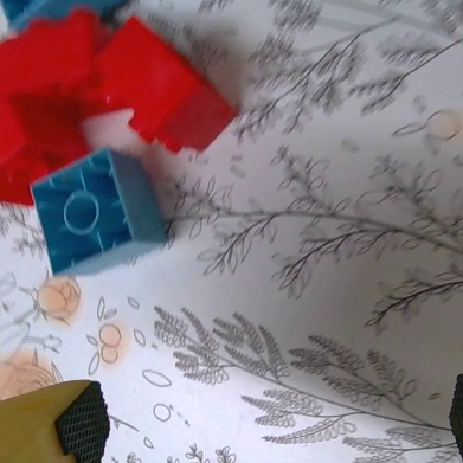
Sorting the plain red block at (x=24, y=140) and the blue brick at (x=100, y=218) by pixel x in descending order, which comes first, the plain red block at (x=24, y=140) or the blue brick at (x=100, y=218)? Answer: the blue brick
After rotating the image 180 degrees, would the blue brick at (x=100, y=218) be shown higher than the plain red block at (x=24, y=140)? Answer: yes
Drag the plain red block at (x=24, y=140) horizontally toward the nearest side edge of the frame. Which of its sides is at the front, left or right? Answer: left
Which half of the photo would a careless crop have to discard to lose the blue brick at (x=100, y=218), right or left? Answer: left
